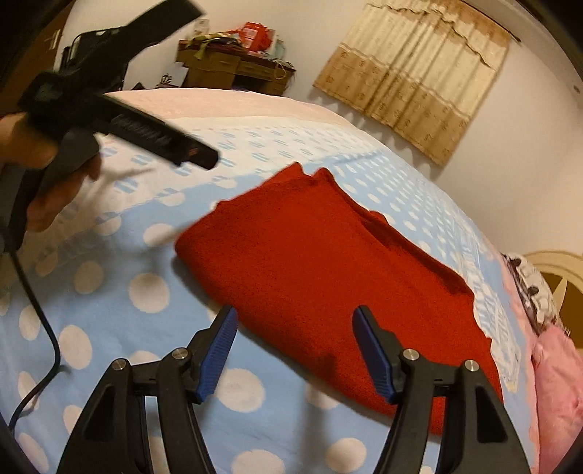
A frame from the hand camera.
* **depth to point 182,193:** 0.21 metres
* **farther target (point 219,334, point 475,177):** Point 475,177
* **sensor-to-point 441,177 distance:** 1.71 metres
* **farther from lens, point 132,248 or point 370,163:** Point 370,163
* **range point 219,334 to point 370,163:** 0.64 metres
